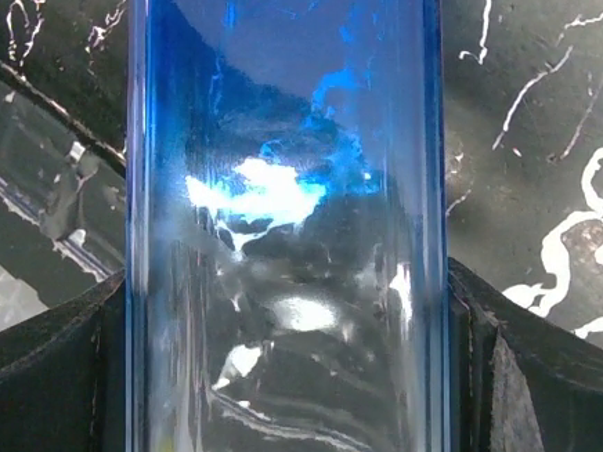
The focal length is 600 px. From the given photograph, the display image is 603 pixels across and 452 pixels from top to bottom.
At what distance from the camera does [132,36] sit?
10.9cm

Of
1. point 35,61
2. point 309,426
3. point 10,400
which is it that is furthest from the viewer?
point 35,61

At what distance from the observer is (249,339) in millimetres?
109

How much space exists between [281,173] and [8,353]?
5.1 cm

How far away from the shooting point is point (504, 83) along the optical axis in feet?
0.839

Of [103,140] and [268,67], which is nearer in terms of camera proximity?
[268,67]

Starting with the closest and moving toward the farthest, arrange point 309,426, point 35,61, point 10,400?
point 10,400 < point 309,426 < point 35,61

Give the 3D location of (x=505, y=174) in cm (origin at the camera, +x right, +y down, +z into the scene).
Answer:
(9.4, -2.4, 27.0)

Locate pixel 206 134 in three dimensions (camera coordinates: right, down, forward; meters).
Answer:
(-0.017, -0.017, 0.109)

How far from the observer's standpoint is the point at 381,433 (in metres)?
0.107

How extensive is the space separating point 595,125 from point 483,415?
0.197 m

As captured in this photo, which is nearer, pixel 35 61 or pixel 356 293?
pixel 356 293

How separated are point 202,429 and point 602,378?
0.068m

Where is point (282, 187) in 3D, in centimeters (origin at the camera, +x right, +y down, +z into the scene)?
(-0.3, -0.7, 10.9)

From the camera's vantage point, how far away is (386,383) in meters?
0.107

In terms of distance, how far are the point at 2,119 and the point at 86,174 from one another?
67 millimetres

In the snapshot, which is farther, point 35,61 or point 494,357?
point 35,61

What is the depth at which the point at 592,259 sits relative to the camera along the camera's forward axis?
0.268 meters

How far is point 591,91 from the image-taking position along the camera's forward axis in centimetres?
24.4

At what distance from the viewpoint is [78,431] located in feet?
0.311

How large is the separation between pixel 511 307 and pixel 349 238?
31 millimetres

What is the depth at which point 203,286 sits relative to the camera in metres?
0.110
